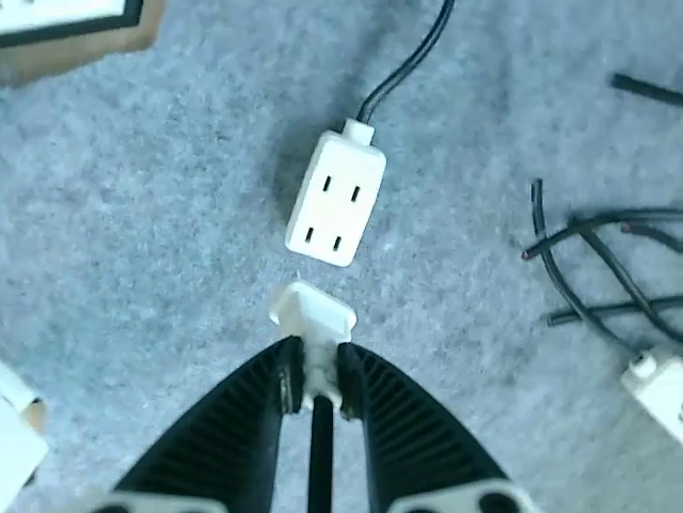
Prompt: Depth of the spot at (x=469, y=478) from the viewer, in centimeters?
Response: 8.1 centimeters.

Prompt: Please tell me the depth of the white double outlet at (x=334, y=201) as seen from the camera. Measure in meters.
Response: 0.191 meters.

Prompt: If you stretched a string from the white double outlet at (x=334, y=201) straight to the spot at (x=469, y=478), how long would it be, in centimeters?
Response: 12.8 centimeters.

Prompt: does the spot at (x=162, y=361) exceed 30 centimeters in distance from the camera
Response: No.

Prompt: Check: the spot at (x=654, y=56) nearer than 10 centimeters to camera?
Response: No.

